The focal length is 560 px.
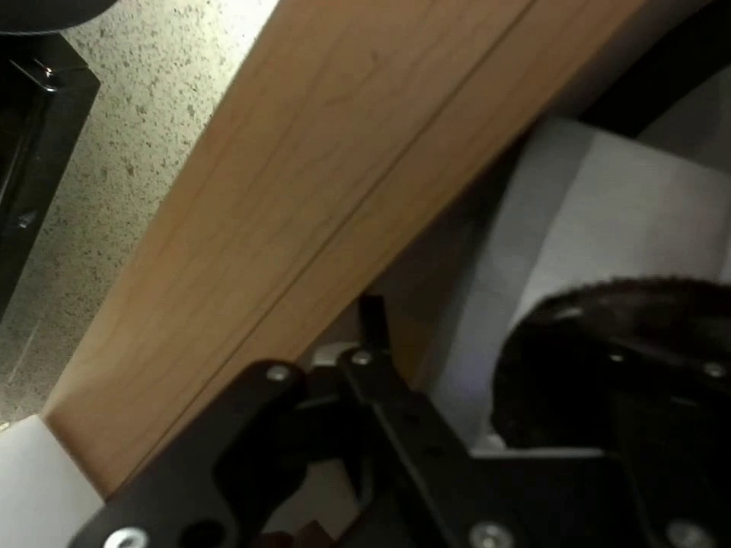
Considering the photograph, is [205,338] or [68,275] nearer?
[205,338]

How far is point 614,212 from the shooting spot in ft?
0.449

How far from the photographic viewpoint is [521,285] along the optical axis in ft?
0.466

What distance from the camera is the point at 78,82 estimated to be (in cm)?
46.9

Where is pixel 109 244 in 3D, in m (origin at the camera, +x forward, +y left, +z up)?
(0.633, 0.292, 0.033)

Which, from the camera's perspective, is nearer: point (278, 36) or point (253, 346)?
point (278, 36)

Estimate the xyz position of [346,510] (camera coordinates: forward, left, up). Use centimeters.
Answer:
(28.0, 1.0, -11.9)

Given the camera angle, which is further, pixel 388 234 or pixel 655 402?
pixel 388 234

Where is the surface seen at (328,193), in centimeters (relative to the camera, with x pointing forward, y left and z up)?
(14.8, 1.0, 2.1)

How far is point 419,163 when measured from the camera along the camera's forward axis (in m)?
0.136

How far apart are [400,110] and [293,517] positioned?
0.234 m

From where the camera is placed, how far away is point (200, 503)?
83mm

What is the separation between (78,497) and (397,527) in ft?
0.681

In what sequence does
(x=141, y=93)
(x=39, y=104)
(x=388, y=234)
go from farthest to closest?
1. (x=141, y=93)
2. (x=39, y=104)
3. (x=388, y=234)

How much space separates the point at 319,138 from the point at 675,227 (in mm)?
90

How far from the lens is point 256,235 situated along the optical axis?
0.162m

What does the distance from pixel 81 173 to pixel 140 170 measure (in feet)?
0.274

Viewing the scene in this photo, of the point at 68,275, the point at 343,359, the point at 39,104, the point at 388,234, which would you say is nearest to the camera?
the point at 343,359

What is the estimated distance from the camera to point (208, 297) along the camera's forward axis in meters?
0.179

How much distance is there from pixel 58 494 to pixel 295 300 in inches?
6.06

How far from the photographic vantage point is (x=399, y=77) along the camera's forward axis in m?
0.131

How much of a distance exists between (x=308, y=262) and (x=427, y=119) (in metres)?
0.052

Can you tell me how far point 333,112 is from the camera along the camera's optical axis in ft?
0.458
